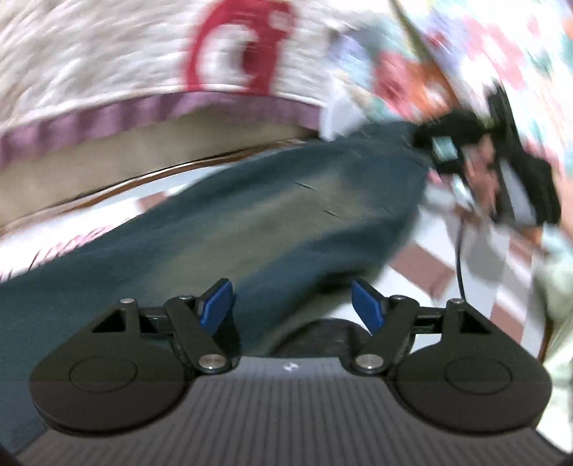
**Question:** How far away does the point at <401, 272> sit from the point where this was shot?
**Answer:** Maybe 28.0 cm.

**Question:** What's the depth of the point at <150, 39> in this frame?
**Answer:** Looks like 26.9 cm.

**Question:** what's the real distance the point at <150, 39> to the point at <172, 147>
**Answer:** Best guess: 18.4 cm.

